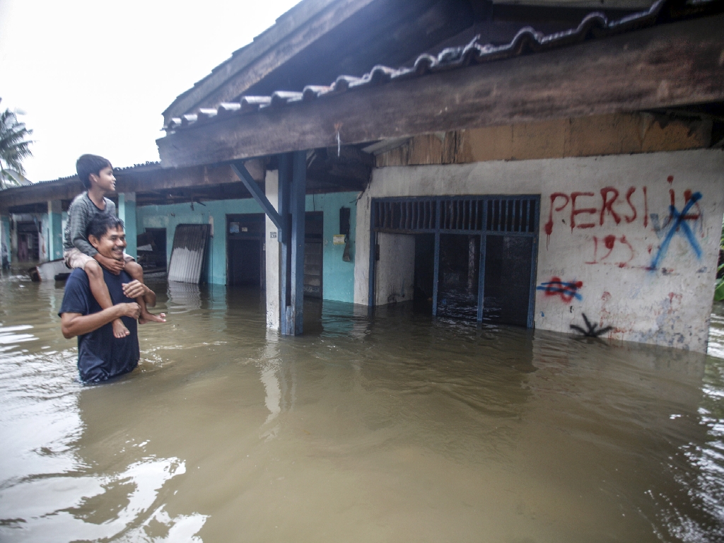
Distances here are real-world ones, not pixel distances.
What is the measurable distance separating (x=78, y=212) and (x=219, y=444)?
234 cm

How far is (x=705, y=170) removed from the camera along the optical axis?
5.48m

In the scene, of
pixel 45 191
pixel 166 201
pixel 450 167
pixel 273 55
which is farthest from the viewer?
pixel 166 201

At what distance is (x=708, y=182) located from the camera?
17.9 feet

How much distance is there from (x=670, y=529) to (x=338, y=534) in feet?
5.87

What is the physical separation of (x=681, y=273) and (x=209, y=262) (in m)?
12.2

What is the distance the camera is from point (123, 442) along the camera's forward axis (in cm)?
284

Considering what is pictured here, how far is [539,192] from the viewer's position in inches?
266

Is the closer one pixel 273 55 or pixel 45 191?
pixel 273 55

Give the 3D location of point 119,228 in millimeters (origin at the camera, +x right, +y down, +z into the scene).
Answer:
(-2230, -399, 3543)

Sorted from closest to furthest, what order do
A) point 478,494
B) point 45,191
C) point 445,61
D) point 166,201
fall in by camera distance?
point 478,494
point 445,61
point 45,191
point 166,201

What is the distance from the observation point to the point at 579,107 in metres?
2.43

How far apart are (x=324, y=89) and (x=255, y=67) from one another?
1.83 m

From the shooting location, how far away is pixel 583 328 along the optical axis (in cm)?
650

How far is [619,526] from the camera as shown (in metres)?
2.09

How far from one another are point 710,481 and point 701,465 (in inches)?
8.9

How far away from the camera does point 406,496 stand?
2289 mm

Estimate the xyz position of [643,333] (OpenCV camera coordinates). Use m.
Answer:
(4.40, 0.97, 6.04)

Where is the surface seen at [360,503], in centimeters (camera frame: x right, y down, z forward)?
(-1, 134, 223)

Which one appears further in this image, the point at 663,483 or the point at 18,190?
the point at 18,190

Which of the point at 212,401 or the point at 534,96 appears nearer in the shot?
the point at 534,96

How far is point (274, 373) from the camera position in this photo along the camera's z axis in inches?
172

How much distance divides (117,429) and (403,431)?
2.24 m
